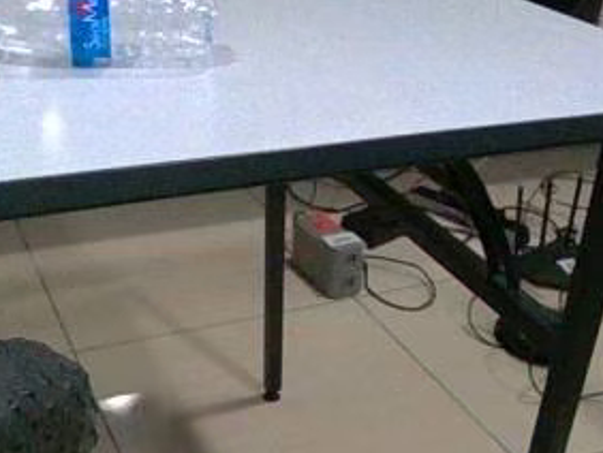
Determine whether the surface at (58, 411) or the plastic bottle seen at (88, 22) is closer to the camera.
the surface at (58, 411)
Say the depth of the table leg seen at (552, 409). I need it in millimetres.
723 mm
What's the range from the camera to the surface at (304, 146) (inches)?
17.4 in
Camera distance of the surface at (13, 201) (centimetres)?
38.7 cm
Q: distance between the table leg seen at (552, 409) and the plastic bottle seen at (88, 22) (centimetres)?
48.2 cm
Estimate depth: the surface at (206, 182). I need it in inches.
16.7 in
